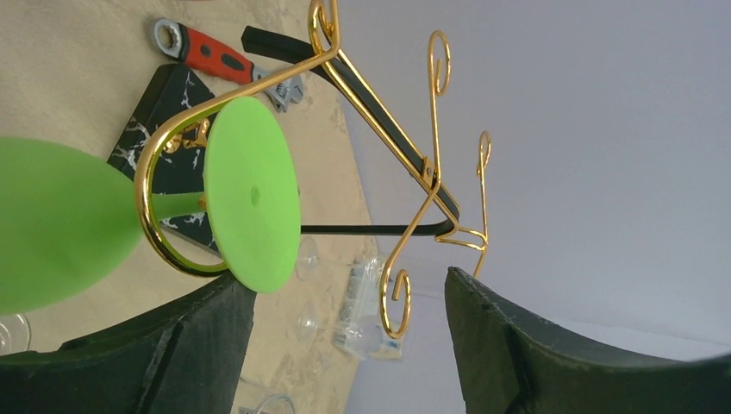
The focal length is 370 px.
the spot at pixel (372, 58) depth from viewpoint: 64 cm
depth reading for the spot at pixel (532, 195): 74 cm
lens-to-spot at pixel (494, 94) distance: 62 cm
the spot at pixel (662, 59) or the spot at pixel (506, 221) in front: the spot at pixel (662, 59)
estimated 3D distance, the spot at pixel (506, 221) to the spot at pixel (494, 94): 31 cm
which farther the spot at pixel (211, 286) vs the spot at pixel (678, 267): the spot at pixel (678, 267)
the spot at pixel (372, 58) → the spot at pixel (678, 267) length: 76 cm
